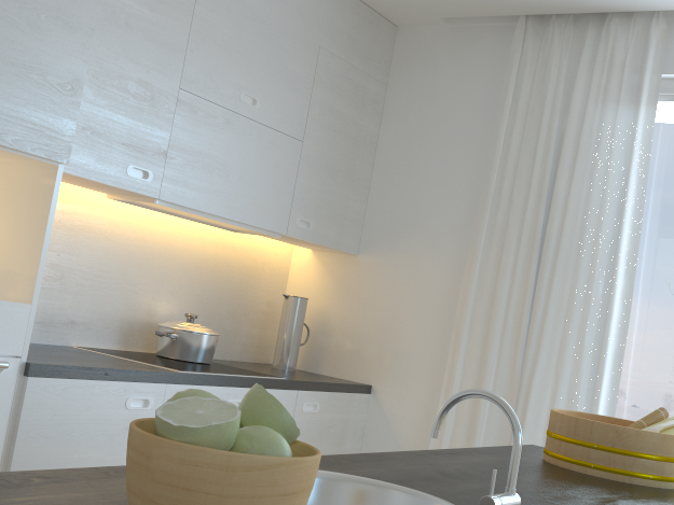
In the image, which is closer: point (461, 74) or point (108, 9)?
point (108, 9)

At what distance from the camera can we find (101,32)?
3171 millimetres

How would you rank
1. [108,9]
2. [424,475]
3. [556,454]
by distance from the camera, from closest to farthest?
[424,475]
[556,454]
[108,9]

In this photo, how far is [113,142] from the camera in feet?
10.7

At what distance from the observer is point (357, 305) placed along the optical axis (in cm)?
460

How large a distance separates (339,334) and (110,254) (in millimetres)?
1278

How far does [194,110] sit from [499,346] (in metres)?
1.63

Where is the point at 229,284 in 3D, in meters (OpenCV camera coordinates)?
(-0.50, 0.15, 4.46)

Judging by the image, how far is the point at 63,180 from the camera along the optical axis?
3.38m

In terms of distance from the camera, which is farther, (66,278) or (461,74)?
(461,74)

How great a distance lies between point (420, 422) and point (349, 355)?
1.60 ft

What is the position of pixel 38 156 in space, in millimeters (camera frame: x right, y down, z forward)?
(-871, -280, 2788)

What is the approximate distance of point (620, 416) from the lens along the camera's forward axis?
3.94 metres

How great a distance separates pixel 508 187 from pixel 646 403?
3.55ft

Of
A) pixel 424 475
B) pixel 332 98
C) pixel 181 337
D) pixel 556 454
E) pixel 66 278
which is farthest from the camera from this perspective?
pixel 332 98

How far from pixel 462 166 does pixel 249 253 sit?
1085 millimetres

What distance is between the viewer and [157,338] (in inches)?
156

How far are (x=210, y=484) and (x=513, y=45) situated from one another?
3.67m

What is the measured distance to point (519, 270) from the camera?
13.5 feet

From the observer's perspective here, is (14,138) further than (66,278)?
No

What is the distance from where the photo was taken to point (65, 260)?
364cm

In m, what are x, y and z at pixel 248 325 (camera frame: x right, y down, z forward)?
(-0.43, 0.35, 4.61)

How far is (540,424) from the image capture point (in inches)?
154
